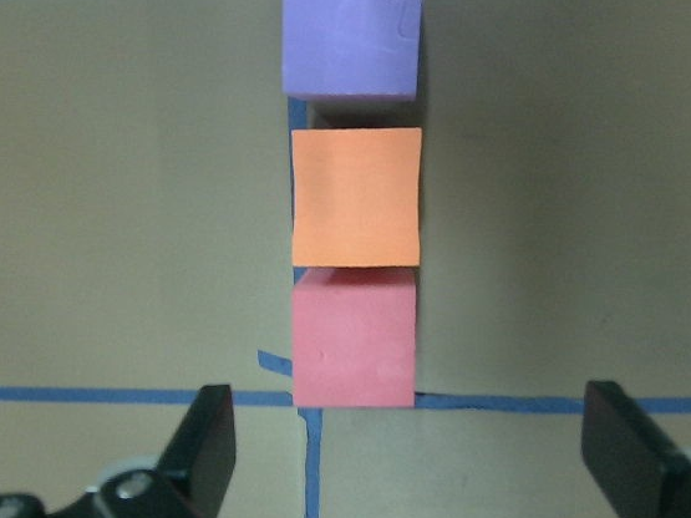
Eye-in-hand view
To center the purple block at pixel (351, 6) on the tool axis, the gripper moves 0.020 m to the left and 0.121 m up.
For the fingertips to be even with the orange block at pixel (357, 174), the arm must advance 0.114 m.
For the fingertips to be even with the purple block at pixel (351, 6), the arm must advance 0.110 m.
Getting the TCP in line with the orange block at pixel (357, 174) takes 0.018 m to the left and 0.051 m up.
